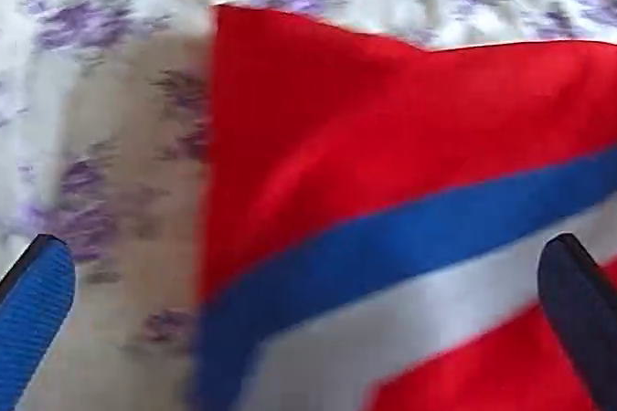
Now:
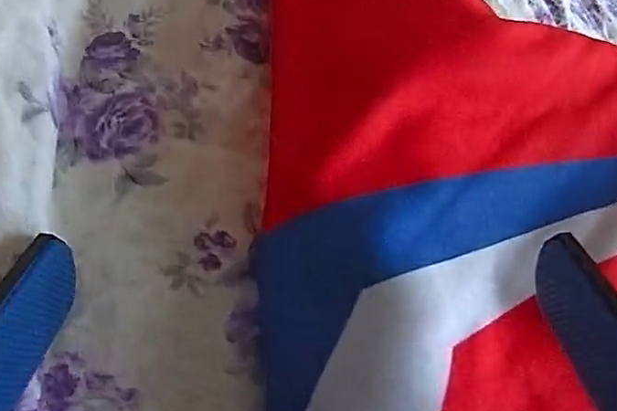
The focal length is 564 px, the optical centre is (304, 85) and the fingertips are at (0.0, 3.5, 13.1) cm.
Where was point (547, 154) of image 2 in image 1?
[497, 170]
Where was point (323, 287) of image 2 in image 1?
[242, 343]
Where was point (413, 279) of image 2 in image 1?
[324, 323]
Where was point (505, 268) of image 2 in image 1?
[453, 295]
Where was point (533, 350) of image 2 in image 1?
[509, 373]
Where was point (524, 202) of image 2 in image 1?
[473, 224]
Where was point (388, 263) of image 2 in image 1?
[298, 312]
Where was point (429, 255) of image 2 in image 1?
[342, 298]
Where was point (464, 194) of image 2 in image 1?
[383, 232]
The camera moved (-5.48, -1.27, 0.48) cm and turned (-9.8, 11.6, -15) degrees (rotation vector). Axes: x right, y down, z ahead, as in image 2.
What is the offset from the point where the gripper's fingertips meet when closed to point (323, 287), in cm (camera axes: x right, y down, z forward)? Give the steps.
Match in image 1: (242, 343)
Lens distortion: significant, but it mostly cancels in the depth
Without the rotation = (242, 343) rotated by (9.8, -11.6, 15) degrees = (77, 206)
Parallax in x = 77 - 323 = -246 px
Pixels from centre = 77 - 304 = -227 px
Depth = (focal length × move right - pixels from centre × move ahead) / parallax = (564 × (-5.48) - (-227) × 0.48) / (-246) = (-3090.72 - (-108.96)) / (-246) = -2981.76 / (-246) = 12.1 cm
Right of the camera ≈ 0.4 cm
Down from the camera ≈ 4.5 cm
From the fingertips = (right, down, depth) - fingertips = (0.4, 4.5, 12.1) - (0.0, 3.5, 13.1) = (0.4, 1.0, -1.0) cm
Between the fingers? yes
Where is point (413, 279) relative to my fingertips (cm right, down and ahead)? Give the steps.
Match in image 1: (324, 323)
Lens distortion: significant, but it mostly cancels in the depth
Without the rotation = (324, 323) rotated by (9.8, -11.6, 15) degrees = (163, 203)
Parallax in x = 163 - 413 = -250 px
Pixels from centre = 163 - 304 = -141 px
Depth = (focal length × move right - pixels from centre × move ahead) / parallax = (564 × (-5.48) - (-141) × 0.48) / (-250) = (-3090.72 - (-67.68)) / (-250) = -3023.04 / (-250) = 12.1 cm
Right of the camera ≈ 2.5 cm
Down from the camera ≈ 4.4 cm
From the fingertips = (right, down, depth) - fingertips = (2.5, 4.4, 12.1) - (0.0, 3.5, 13.1) = (2.5, 0.9, -1.0) cm
Between the fingers? maybe
